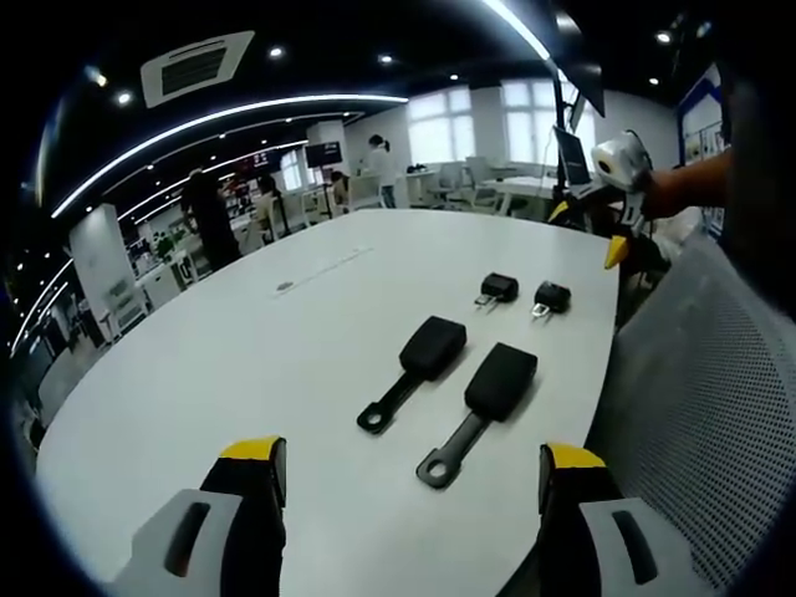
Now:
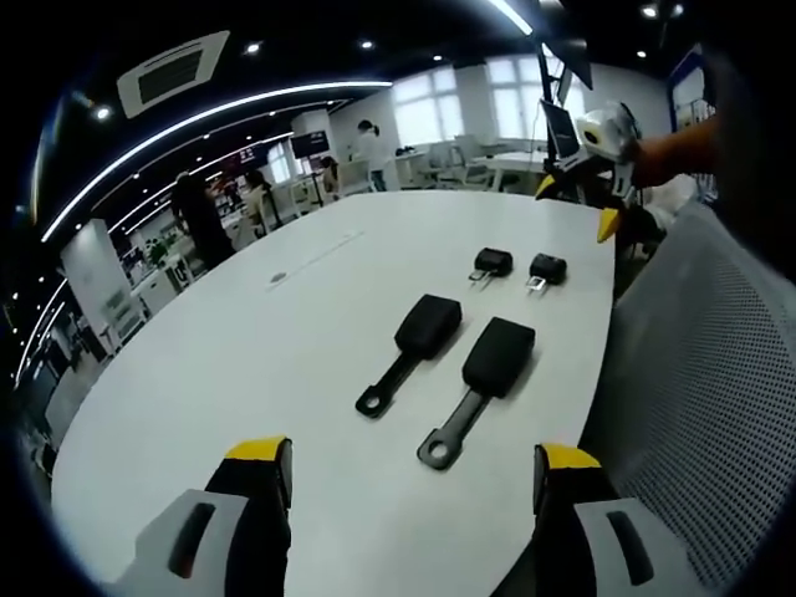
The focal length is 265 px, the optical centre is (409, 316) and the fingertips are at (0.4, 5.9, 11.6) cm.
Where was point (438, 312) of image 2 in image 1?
[443, 334]
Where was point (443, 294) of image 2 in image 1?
[449, 316]
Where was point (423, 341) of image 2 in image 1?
[427, 362]
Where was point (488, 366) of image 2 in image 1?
[490, 390]
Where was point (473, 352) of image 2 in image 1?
[476, 376]
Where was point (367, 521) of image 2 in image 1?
[363, 533]
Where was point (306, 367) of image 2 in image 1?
[308, 378]
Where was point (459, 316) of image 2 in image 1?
[464, 339]
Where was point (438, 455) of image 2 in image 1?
[436, 474]
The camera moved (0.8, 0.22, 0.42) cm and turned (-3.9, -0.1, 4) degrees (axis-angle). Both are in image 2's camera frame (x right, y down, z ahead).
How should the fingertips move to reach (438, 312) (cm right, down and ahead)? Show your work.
In image 1: (443, 334)
Lens distortion: small
With the camera's turn undone = (443, 334) rotated by (3.9, 0.1, -4) degrees = (444, 314)
Parallax in x = 444 - 438 = 6 px, too small to triangulate
Depth ≈ 28.7 cm
Right of the camera = (x - centre x) * depth / focal length = (438 - 409) * 28.7 / 265 = 3.1 cm
Down from the camera = (y - centre y) * depth / focal length = (312 - 316) * 28.7 / 265 = -0.4 cm
From the fingertips = (right, down, depth) - fingertips = (3.1, -0.4, 28.7) - (0.4, 5.9, 11.6) = (2.7, -6.3, 17.1) cm
Would closing now pinch that exact spot? no
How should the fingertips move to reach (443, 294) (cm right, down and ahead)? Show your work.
In image 1: (449, 316)
Lens distortion: small
With the camera's turn undone = (449, 316) rotated by (3.9, 0.1, -4) degrees = (449, 295)
Parallax in x = 449 - 443 = 6 px, too small to triangulate
Depth ≈ 36.3 cm
Right of the camera = (x - centre x) * depth / focal length = (443 - 409) * 36.3 / 265 = 4.7 cm
Down from the camera = (y - centre y) * depth / focal length = (294 - 316) * 36.3 / 265 = -3.0 cm
From the fingertips = (right, down, depth) - fingertips = (4.7, -3.0, 36.3) - (0.4, 5.9, 11.6) = (4.3, -8.9, 24.7) cm
Would closing now pinch that exact spot? no
